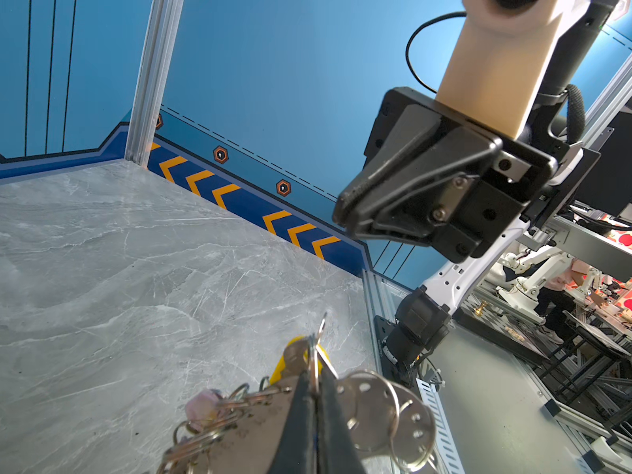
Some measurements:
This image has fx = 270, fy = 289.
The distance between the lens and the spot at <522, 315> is 47.0 inches.
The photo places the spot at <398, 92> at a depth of 6.3 inches.
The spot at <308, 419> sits 2.8 inches from the camera.
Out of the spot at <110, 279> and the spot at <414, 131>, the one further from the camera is the spot at <110, 279>.
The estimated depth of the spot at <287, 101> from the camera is 27.1 inches.
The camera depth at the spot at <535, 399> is 27.0 inches.
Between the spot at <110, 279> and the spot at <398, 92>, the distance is 17.2 inches.
